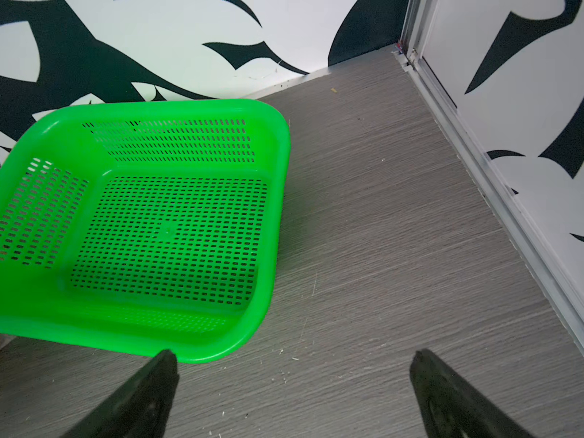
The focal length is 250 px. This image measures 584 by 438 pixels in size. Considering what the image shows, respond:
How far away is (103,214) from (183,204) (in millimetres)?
140

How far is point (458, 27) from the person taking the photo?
362 millimetres

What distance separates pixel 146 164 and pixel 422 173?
1.436 feet

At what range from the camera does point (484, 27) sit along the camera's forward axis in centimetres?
32.3

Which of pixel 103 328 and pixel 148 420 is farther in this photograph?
pixel 103 328

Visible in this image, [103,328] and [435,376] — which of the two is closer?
[435,376]

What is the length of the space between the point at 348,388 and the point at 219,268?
0.681 feet

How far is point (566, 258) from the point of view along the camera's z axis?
11.69 inches

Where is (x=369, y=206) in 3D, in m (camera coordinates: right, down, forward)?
(0.108, -0.016, 0.337)

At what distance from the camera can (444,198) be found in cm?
32.3

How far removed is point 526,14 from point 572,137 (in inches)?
5.49

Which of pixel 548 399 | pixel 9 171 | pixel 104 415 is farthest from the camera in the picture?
pixel 9 171

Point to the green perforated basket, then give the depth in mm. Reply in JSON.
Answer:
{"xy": [280, 152], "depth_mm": 278}

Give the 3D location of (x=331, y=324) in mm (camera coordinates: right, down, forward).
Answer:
(47, 118, 290)

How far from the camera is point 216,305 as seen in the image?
0.32m

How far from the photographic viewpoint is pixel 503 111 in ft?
1.08

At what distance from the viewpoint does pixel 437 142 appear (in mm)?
356

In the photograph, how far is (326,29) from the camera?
16.44 inches
